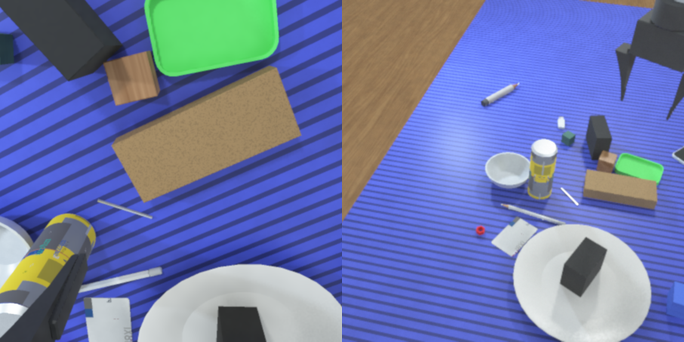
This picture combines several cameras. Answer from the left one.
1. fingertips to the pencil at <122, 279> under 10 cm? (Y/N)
N
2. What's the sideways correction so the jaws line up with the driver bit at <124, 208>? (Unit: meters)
left: 0.071 m
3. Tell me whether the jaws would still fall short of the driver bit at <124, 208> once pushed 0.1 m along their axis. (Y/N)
Y
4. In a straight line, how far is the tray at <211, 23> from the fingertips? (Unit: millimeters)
around 228 mm
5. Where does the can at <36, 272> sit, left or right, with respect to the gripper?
left
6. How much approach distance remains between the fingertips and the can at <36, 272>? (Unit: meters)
around 0.118 m
